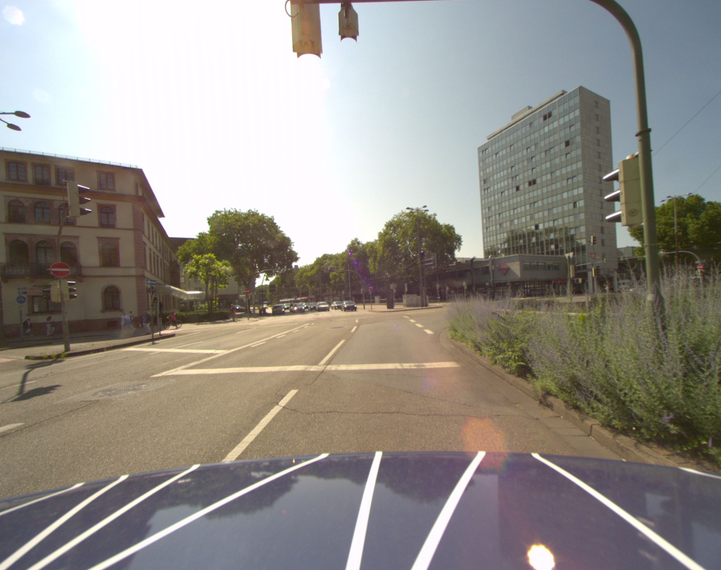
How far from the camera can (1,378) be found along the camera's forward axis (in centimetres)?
969

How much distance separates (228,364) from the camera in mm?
8591

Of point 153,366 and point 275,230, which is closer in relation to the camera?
point 153,366

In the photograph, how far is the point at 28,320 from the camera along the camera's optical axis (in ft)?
91.5

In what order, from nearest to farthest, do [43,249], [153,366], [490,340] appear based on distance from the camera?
[490,340] → [153,366] → [43,249]

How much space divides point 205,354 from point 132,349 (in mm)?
6405

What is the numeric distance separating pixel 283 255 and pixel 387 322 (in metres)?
42.4

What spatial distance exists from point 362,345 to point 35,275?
3357cm

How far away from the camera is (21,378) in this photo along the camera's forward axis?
9283 mm

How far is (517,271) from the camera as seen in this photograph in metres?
59.2

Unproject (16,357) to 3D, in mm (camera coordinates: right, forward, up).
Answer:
(-15533, 14758, -3308)

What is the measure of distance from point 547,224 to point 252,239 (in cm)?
6496

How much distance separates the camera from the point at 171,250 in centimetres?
5791

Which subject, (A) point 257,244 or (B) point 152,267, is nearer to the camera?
(B) point 152,267

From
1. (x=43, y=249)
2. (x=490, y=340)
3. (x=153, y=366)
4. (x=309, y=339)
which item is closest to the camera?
(x=490, y=340)

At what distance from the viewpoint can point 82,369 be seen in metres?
10.1

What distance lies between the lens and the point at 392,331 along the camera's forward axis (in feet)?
47.1

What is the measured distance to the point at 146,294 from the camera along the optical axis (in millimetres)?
33018

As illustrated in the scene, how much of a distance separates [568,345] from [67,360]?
54.6ft

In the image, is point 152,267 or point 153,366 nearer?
point 153,366

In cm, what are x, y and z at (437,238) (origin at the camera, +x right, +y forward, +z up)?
(1983, 7657, 1179)

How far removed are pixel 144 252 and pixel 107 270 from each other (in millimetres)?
4388

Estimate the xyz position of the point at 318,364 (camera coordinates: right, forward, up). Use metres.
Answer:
(-1.06, 7.90, -2.08)
